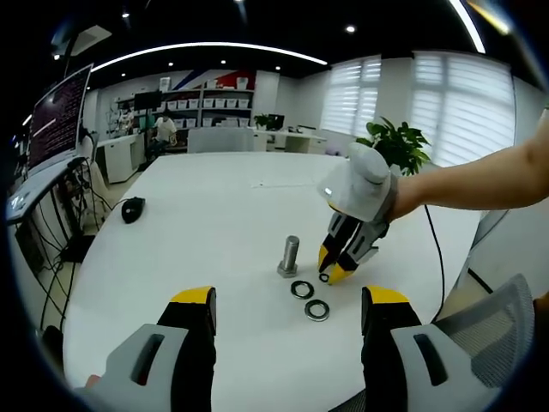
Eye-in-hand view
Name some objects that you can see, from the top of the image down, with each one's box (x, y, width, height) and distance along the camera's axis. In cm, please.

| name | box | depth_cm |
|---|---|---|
| white window blind | [321, 57, 60, 79] | 322.7 |
| white storage bin | [237, 77, 11, 13] | 436.6 |
| white storage bin | [238, 99, 12, 9] | 452.9 |
| green potted plant | [357, 117, 74, 58] | 72.3 |
| white storage bin | [186, 118, 10, 10] | 421.8 |
| black computer mouse | [122, 197, 23, 27] | 32.8 |
| silver metal bolt | [277, 235, 22, 43] | 26.7 |

